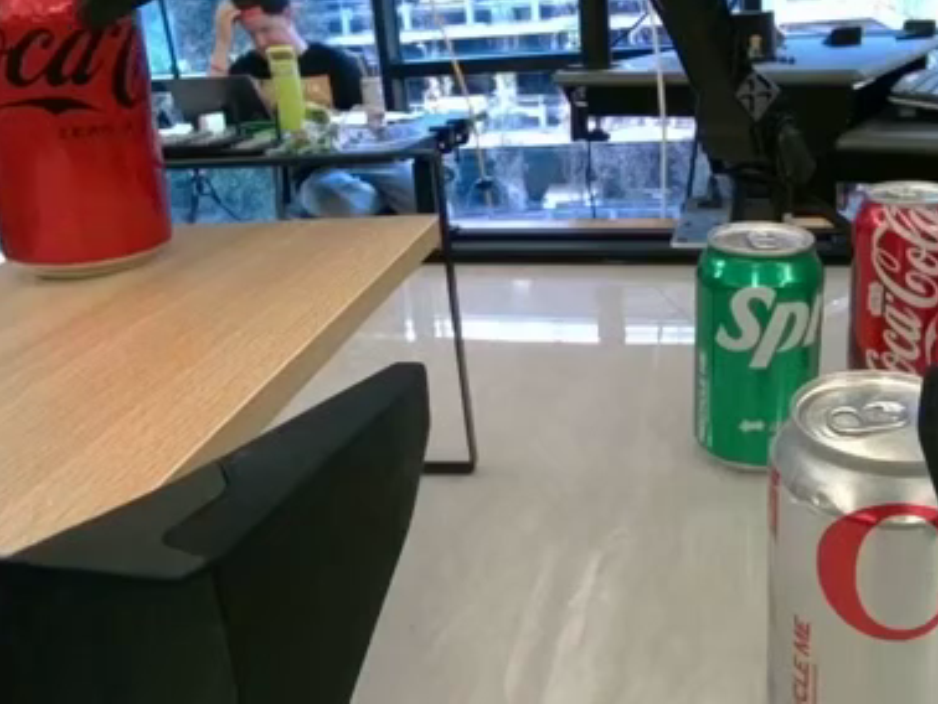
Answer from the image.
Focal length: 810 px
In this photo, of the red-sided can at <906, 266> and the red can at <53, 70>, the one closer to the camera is the red can.
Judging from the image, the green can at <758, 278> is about 4.9 in long.
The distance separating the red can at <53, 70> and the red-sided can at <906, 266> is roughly 16.7 in.
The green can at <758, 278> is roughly 2.4 in across.
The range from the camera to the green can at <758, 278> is 15.1 in.
